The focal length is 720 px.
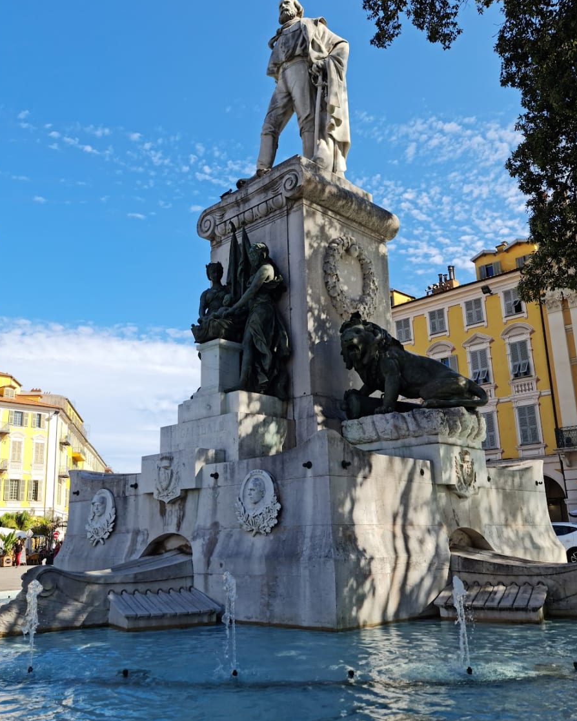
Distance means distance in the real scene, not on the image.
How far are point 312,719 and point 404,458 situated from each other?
4.62 metres

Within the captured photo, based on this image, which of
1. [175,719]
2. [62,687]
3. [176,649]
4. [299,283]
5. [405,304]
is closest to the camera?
[175,719]

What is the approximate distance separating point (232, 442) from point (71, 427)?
220 feet

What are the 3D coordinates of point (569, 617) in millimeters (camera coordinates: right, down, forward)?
(2848, 2607, 7425)

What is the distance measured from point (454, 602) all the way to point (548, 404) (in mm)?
30258

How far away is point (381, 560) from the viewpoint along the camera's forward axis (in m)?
7.46

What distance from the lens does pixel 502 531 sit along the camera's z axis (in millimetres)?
9702

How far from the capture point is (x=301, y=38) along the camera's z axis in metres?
12.4

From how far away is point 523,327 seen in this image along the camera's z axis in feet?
124

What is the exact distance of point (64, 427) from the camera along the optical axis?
216 feet

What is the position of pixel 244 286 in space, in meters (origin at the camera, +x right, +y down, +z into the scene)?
(-0.67, -1.12, 10.85)

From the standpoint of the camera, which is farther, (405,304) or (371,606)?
(405,304)

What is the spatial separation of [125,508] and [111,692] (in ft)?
19.1

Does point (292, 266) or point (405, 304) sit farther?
point (405, 304)

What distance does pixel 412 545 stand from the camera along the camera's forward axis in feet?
26.1

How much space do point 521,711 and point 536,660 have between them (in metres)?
1.45

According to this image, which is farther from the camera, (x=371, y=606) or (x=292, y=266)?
(x=292, y=266)

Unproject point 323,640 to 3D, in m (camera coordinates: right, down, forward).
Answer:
(0.30, 2.43, 6.31)

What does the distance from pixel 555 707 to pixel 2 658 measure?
13.9 feet

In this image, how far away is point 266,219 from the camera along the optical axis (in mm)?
11158

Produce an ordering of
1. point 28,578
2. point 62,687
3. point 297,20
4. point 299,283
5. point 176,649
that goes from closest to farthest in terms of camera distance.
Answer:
1. point 62,687
2. point 176,649
3. point 28,578
4. point 299,283
5. point 297,20

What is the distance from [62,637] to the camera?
692 centimetres

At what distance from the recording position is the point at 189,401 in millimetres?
10039
